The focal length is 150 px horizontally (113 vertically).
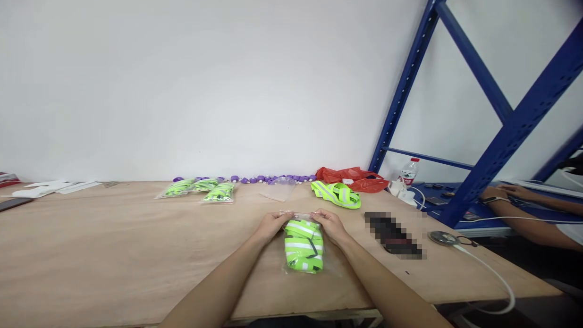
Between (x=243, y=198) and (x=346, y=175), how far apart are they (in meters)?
0.57

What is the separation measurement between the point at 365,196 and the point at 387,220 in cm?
14.7

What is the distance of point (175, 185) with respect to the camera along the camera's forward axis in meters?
0.63

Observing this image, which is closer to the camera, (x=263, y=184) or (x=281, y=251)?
(x=281, y=251)

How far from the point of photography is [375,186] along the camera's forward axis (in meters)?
0.77

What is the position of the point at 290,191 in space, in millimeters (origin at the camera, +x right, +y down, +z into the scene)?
(-9, 167, 673)

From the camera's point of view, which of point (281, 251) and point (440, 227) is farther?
point (440, 227)

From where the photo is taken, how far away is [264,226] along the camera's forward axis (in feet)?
1.25

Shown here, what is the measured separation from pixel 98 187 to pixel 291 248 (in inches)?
38.61

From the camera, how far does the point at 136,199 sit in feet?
1.75

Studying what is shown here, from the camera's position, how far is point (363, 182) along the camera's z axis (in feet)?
2.54

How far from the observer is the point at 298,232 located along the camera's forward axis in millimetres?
377

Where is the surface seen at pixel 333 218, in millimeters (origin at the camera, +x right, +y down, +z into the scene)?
(111, 199, 427)

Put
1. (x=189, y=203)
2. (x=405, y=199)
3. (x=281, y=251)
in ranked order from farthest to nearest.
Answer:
(x=405, y=199) > (x=189, y=203) > (x=281, y=251)

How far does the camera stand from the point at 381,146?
821mm

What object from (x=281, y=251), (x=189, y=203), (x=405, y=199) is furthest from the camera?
(x=405, y=199)

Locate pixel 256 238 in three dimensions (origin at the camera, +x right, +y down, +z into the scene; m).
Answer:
(-0.085, 0.236, 0.346)

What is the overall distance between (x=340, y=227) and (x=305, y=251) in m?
0.12

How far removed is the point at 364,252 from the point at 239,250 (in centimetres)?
27.6

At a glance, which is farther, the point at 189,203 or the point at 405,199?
the point at 405,199

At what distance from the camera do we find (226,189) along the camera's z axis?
1.941 ft

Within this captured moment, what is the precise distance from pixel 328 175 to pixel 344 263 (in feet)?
1.58

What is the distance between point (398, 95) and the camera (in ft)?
2.30
